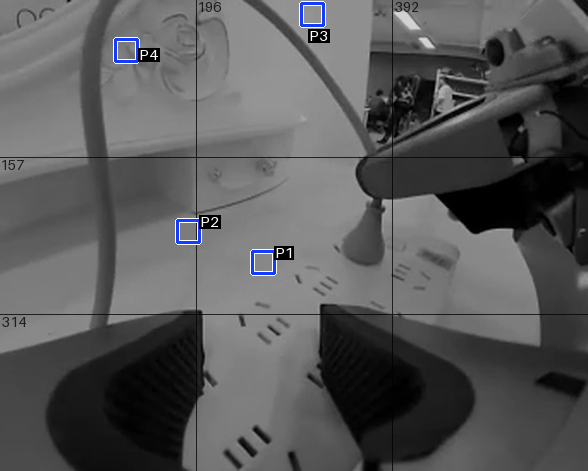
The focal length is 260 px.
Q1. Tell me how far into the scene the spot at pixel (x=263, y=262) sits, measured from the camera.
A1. 8.1 in.

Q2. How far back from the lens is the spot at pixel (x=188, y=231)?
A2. 9.2 in.

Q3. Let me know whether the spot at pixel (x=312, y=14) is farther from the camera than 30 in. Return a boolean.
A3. False

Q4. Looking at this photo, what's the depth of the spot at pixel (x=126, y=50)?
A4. 8.0 in.

